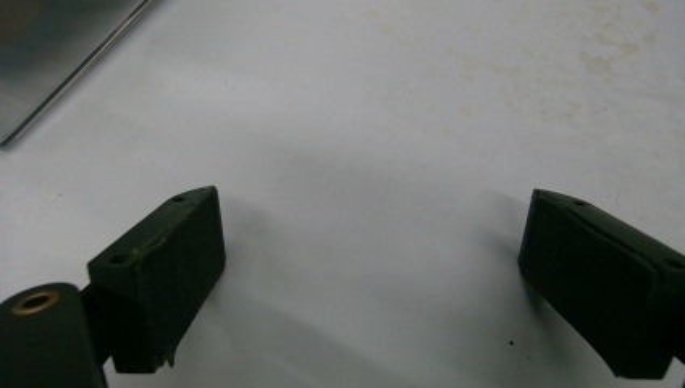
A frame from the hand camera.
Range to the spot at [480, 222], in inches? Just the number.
4.7

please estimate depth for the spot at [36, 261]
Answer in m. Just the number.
0.121

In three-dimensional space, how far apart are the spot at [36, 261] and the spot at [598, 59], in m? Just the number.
0.232

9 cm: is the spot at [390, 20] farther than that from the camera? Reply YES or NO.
YES

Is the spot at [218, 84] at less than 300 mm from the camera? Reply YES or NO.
YES

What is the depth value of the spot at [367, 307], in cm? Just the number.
11.0

